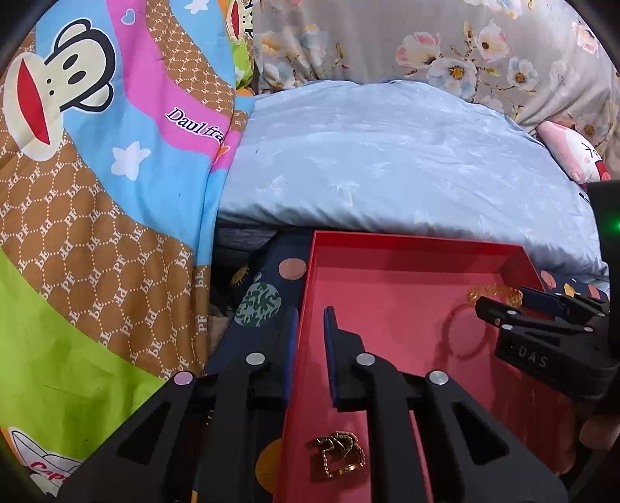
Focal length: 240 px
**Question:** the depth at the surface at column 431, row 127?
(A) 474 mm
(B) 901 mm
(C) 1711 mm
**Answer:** A

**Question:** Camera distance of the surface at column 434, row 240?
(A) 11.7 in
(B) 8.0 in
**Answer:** B

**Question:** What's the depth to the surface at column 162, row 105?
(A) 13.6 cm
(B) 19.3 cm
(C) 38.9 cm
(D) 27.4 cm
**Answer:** D

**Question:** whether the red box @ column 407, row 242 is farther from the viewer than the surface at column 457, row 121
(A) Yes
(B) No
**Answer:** B

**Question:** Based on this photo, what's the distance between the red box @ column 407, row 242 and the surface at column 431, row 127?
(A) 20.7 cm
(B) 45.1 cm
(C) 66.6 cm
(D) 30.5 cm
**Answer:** B

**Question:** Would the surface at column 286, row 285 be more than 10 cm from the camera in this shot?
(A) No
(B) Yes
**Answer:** B

